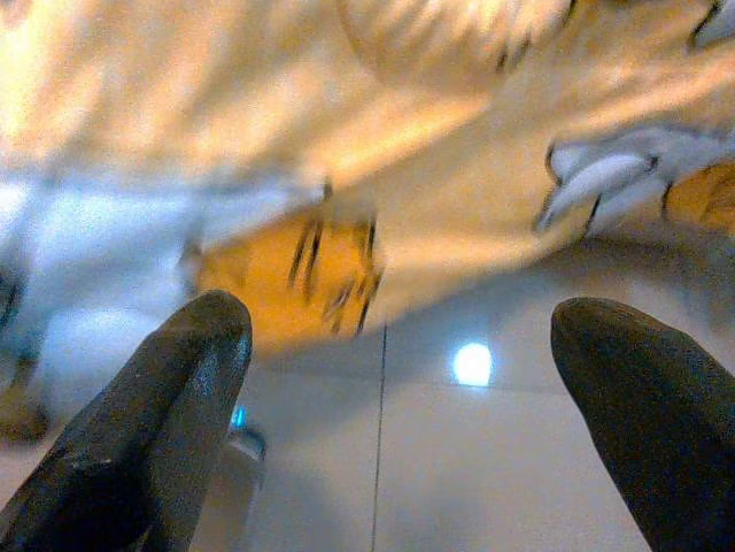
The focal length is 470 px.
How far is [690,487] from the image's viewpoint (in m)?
0.07

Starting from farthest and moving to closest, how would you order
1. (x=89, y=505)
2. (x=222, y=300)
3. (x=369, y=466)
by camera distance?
(x=369, y=466), (x=222, y=300), (x=89, y=505)

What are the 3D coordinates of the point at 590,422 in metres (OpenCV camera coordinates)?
(0.043, 0.029, 0.091)

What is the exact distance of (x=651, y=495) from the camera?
74mm

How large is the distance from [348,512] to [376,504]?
0.124 feet

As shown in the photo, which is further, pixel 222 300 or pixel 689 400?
pixel 222 300

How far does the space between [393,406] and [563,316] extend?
0.59 metres

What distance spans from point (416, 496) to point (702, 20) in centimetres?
58.9

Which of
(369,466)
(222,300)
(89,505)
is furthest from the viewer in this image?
(369,466)

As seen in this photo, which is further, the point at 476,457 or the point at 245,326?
the point at 476,457

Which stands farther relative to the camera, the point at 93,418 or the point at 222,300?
the point at 222,300

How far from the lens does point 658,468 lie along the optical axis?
0.07m

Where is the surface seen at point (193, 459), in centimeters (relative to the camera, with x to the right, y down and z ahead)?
(-2.7, 2.8, 7.1)

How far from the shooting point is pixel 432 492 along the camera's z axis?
0.64 metres

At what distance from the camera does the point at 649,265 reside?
2.619 ft

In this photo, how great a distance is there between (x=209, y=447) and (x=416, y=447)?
616mm

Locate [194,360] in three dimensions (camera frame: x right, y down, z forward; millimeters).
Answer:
(-27, 13, 73)

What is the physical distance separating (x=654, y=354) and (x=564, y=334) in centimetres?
2.5

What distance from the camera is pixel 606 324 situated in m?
0.09

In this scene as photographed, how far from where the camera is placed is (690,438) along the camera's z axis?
2.57 inches

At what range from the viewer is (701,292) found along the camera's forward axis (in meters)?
0.81

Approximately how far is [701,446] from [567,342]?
0.115ft

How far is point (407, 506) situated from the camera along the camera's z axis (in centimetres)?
62.8
